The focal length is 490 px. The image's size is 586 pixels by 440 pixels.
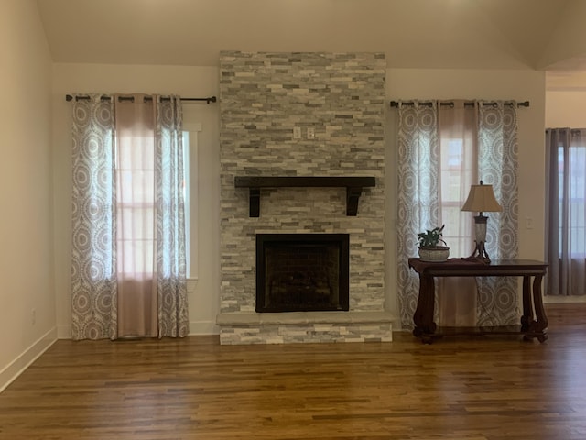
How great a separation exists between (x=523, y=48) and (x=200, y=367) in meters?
4.28

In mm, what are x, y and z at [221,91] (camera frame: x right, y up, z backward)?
(-689, 1234, -4652)

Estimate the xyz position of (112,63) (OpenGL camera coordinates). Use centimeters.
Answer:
(-175, 151, -470)

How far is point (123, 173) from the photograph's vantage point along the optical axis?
4645mm

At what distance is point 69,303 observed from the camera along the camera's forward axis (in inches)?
185

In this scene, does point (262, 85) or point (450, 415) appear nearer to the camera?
point (450, 415)

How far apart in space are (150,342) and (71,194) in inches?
62.9

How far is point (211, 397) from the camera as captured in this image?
3289mm

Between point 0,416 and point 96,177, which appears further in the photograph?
point 96,177

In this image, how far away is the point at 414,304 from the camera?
4930 millimetres

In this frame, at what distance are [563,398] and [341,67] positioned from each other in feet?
11.0

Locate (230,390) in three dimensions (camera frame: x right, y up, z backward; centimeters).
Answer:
(-44, -120, -340)

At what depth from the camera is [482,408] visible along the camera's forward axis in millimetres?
3117

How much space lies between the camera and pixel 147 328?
4.71m

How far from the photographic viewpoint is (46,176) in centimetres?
447

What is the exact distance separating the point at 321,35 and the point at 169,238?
242 cm

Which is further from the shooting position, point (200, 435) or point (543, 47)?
point (543, 47)

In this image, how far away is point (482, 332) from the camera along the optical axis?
4539 millimetres

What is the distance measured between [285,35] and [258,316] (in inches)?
105

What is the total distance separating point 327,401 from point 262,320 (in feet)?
4.67

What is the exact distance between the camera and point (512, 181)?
195 inches
